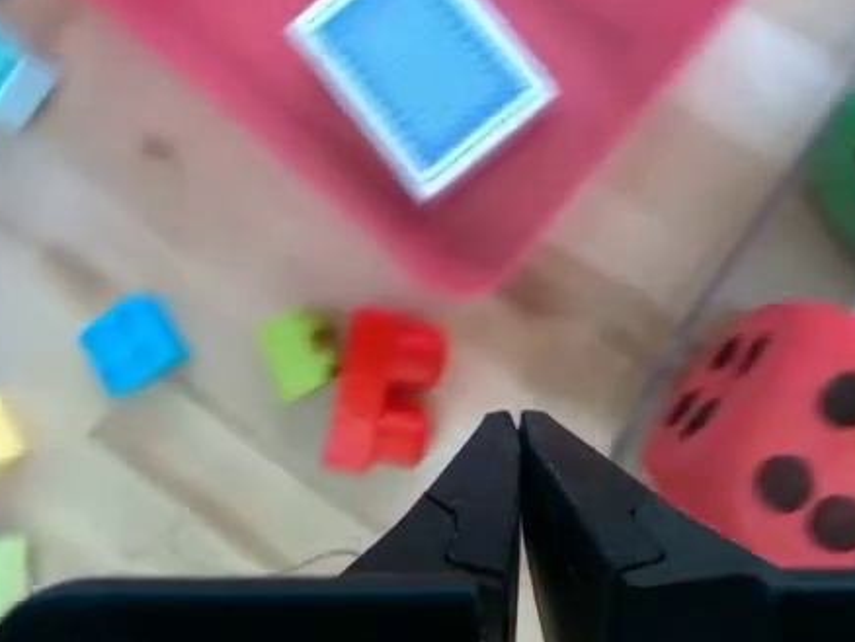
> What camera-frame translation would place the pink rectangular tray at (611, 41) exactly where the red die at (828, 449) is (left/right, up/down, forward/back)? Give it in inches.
1.6 in right; 6.0 in down; 3.4 in back
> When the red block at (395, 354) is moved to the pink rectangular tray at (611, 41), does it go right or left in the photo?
right
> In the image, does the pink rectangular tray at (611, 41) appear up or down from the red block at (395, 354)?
up
